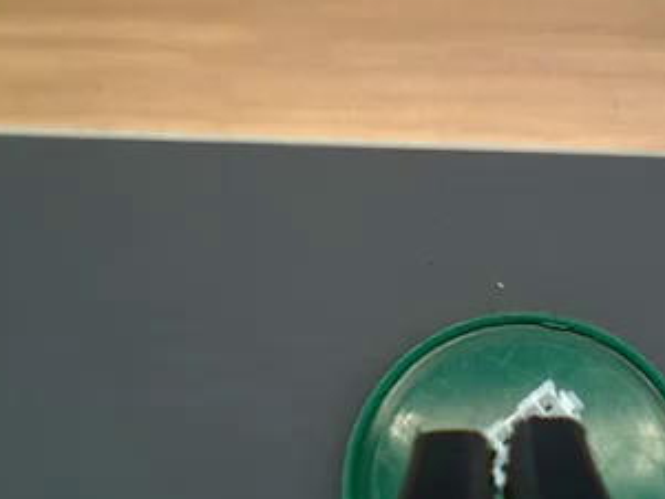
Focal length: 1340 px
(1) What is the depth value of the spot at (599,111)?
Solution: Around 331 mm.
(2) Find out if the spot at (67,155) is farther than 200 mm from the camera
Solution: Yes
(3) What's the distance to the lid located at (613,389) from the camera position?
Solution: I'd say 317 mm.
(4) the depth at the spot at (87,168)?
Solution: 351 mm.
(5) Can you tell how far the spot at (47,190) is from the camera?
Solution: The depth is 352 mm.
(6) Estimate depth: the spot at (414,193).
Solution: It's 336 mm away.
